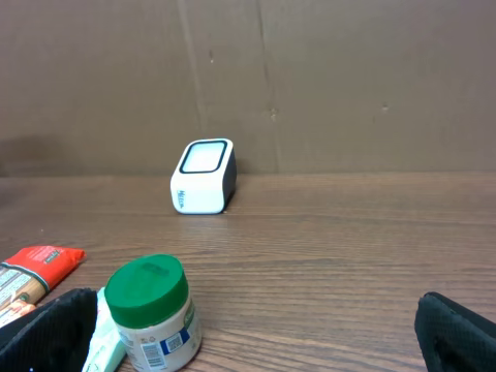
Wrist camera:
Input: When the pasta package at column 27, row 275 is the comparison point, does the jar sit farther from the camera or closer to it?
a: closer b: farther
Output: a
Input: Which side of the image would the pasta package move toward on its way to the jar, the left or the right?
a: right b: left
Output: a
